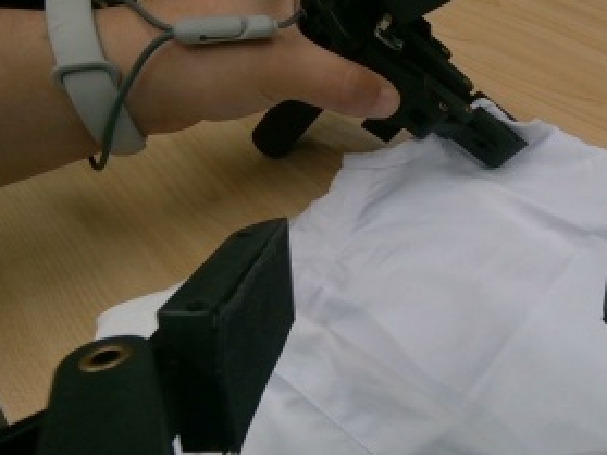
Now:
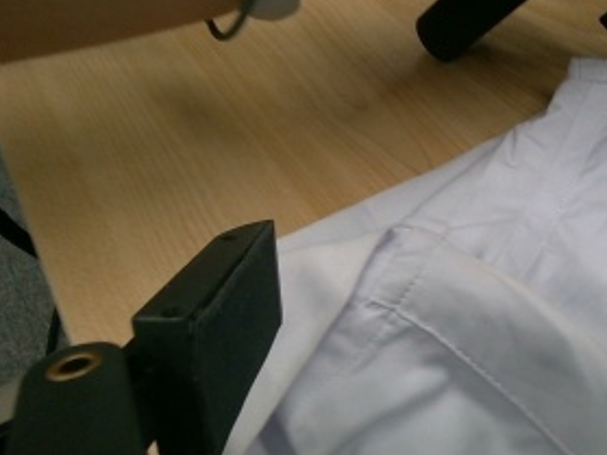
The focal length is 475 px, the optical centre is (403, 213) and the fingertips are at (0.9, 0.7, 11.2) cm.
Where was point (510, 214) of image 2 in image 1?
[304, 263]
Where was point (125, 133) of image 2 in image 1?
[34, 238]
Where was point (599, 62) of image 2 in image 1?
[359, 155]
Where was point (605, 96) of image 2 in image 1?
[364, 177]
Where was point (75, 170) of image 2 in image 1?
out of view
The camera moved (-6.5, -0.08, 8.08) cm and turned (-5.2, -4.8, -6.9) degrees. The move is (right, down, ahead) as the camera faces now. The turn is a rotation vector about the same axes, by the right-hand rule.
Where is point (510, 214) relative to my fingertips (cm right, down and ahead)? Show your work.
Match in image 1: (304, 263)
Lens distortion: small
Corrected for the turn = (304, 263) rotated by (5.2, 4.8, 6.9) degrees = (343, 210)
Disparity in x = 343 - 510 = -167 px
Pixels from centre = 343 - 403 = -60 px
Depth = (focal length * move right - pixels from centre * move ahead) / disparity = (475 * (-6.5) - (-60) * 8.08) / (-167) = (-3087.5 - (-484.8)) / (-167) = -2602.7 / (-167) = 15.6 cm
Right of the camera = (x - centre x) * depth / focal length = (510 - 403) * 15.6 / 475 = 3.5 cm
Down from the camera = (y - centre y) * depth / focal length = (214 - 213) * 15.6 / 475 = 0.0 cm
From the fingertips = (right, down, depth) - fingertips = (3.5, 0.0, 15.6) - (0.9, 0.7, 11.2) = (2.6, -0.7, 4.4) cm
Between the fingers? no
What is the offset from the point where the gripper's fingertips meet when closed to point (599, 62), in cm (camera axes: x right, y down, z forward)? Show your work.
Match in image 1: (359, 155)
Lens distortion: small
Corrected for the turn = (359, 155) rotated by (5.2, 4.8, 6.9) degrees = (408, 108)
Disparity in x = 408 - 599 = -191 px
Pixels from centre = 408 - 403 = 5 px
Depth = (focal length * move right - pixels from centre * move ahead) / disparity = (475 * (-6.5) - 5 * 8.08) / (-191) = (-3087.5 - 40.4) / (-191) = -3127.9 / (-191) = 16.4 cm
Right of the camera = (x - centre x) * depth / focal length = (599 - 403) * 16.4 / 475 = 6.8 cm
Down from the camera = (y - centre y) * depth / focal length = (62 - 213) * 16.4 / 475 = -5.2 cm
From the fingertips = (right, down, depth) - fingertips = (6.8, -5.2, 16.4) - (0.9, 0.7, 11.2) = (5.9, -5.9, 5.2) cm
Between the fingers? no
